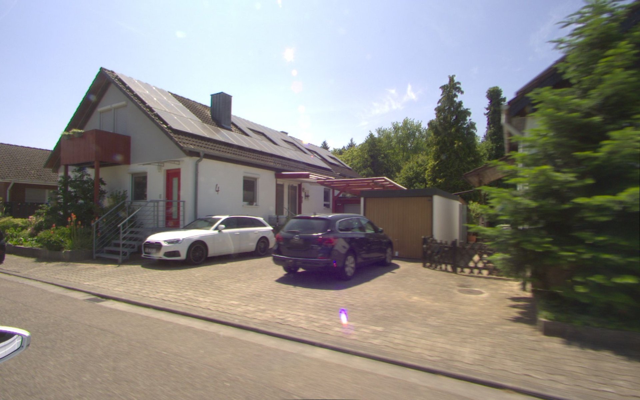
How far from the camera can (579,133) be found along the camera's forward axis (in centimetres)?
472

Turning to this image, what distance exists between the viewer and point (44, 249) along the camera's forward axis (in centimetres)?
1114

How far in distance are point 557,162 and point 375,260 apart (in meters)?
4.83

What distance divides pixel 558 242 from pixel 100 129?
14.7 meters

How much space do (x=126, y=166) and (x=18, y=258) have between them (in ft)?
16.0

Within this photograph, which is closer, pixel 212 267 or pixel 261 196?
pixel 212 267

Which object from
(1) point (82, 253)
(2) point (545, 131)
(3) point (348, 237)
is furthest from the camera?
(1) point (82, 253)

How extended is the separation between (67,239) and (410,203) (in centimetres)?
1154

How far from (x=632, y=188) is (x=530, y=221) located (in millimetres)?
1294

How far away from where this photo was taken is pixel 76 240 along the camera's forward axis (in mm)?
10647

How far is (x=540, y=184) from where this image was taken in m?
4.50

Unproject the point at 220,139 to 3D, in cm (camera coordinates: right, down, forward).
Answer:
(-422, -270, 1388)

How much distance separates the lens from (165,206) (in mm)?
12647

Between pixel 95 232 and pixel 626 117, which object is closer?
pixel 626 117

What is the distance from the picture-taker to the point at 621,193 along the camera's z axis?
434 cm

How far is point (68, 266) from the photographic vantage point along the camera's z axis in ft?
29.8

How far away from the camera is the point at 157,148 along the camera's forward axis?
12790mm

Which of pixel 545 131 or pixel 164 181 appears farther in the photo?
pixel 164 181

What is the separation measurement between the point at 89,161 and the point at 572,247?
1642 cm

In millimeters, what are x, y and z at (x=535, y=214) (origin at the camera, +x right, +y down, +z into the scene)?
(3312, 123, 5029)

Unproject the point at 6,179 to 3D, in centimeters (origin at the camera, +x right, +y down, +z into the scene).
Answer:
(-2010, -162, 2096)

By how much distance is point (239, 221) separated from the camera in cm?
1118

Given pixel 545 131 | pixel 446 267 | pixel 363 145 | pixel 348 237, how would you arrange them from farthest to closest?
1. pixel 363 145
2. pixel 446 267
3. pixel 348 237
4. pixel 545 131
